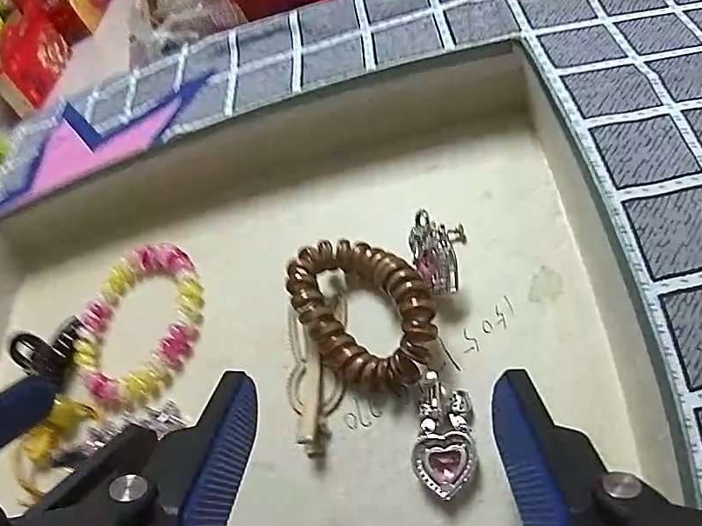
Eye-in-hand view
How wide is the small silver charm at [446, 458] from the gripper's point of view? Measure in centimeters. Approx. 1.5 centimeters.
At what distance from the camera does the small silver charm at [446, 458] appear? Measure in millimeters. Approx. 140 millimeters.
